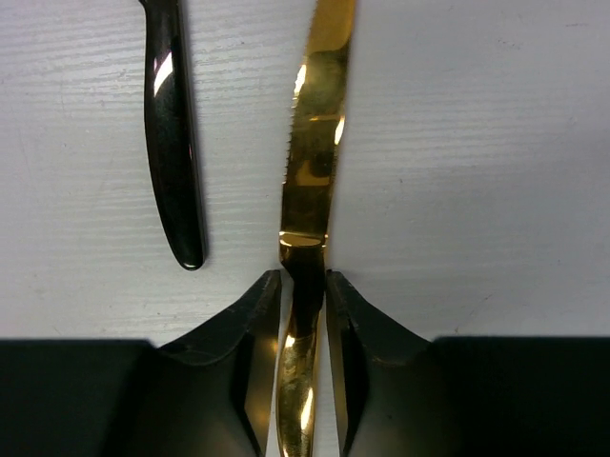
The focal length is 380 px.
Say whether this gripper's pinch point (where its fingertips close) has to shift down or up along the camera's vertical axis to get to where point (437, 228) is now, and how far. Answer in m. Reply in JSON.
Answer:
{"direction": "up", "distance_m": 0.020}

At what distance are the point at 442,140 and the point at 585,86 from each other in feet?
0.174

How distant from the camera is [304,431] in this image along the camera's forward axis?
0.527 ft

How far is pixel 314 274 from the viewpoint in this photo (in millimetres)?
147

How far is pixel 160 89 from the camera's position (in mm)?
132

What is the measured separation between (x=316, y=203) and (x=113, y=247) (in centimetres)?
8.3

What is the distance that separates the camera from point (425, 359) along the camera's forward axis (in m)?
0.038

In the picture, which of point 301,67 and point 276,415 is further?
point 276,415

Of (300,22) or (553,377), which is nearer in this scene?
(553,377)

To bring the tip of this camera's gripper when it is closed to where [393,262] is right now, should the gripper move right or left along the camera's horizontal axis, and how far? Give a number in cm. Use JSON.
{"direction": "right", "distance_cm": 3.6}

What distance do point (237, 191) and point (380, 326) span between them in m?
0.079

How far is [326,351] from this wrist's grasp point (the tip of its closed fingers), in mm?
34

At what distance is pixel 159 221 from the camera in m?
0.146

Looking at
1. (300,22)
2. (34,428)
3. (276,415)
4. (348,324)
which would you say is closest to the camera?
(34,428)

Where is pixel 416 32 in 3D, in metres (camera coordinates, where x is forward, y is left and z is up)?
(0.130, -0.040, 0.068)

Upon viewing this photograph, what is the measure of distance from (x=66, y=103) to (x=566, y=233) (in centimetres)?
19.6

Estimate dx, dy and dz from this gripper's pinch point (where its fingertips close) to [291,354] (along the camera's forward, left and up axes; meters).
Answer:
(0.005, 0.004, -0.032)

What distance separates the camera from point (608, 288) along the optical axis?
148 mm

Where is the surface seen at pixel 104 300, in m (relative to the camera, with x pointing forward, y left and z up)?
(0.154, 0.082, -0.030)

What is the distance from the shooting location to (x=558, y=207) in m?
0.141

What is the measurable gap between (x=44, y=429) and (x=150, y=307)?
134 millimetres

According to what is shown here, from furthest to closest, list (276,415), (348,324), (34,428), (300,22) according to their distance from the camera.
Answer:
1. (276,415)
2. (300,22)
3. (348,324)
4. (34,428)

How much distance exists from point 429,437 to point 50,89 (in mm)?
162

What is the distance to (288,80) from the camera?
134 mm

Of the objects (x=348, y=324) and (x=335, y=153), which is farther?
(x=335, y=153)

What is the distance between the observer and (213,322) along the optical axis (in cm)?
9.2

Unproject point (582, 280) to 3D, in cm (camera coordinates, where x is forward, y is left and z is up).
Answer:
(14.7, -11.2, -2.1)
